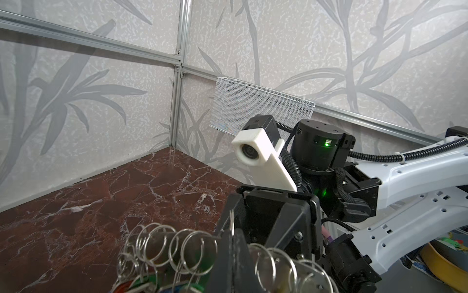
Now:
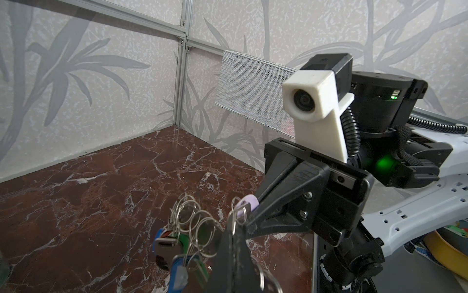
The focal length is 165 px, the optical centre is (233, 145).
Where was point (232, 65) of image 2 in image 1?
[225, 89]
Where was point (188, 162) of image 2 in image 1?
[183, 183]
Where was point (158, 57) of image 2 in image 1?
[155, 83]
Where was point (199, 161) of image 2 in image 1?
[195, 182]
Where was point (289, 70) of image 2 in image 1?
[278, 95]
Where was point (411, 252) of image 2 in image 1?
[408, 267]
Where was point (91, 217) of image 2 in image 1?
[84, 247]
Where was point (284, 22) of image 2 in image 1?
[272, 50]
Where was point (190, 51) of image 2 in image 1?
[186, 77]
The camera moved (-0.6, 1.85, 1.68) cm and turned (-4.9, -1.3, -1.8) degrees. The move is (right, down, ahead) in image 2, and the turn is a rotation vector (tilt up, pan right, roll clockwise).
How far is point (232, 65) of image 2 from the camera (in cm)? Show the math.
In image 1: (225, 89)
Lens distortion: small, but non-square pixels can throw off triangulation
Depth: about 62.6 cm
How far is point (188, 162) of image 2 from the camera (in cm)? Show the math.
In image 1: (183, 183)
Lens distortion: small
Without the rotation = (183, 183) rotated by (4.9, 1.3, 1.8) degrees = (187, 167)
Shift in y = 167 - 162 = 5 px, too small to triangulate
Depth: about 61.6 cm
